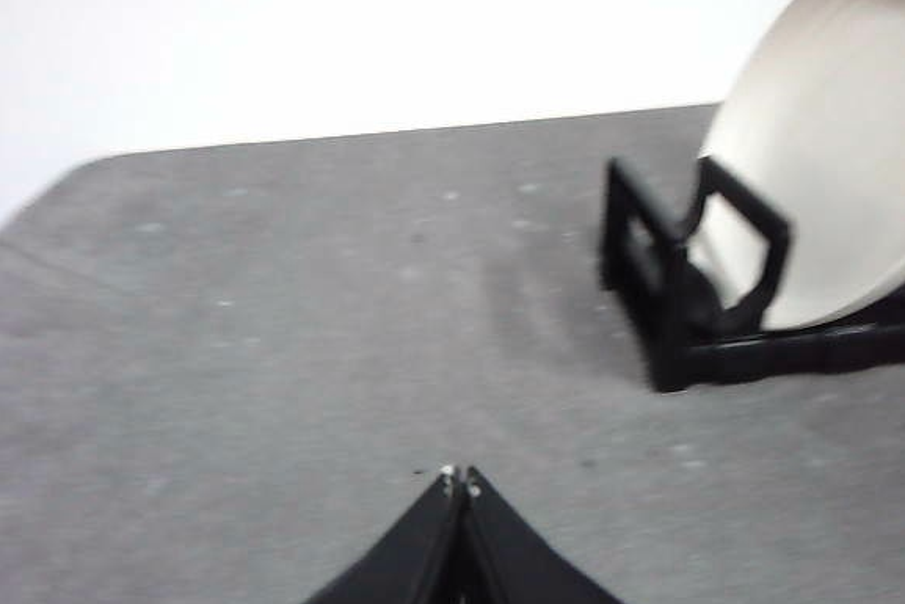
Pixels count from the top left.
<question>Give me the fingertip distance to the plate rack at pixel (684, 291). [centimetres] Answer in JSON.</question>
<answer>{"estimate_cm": 21.8}</answer>
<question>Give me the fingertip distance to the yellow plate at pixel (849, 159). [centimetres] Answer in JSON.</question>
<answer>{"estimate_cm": 32.8}</answer>
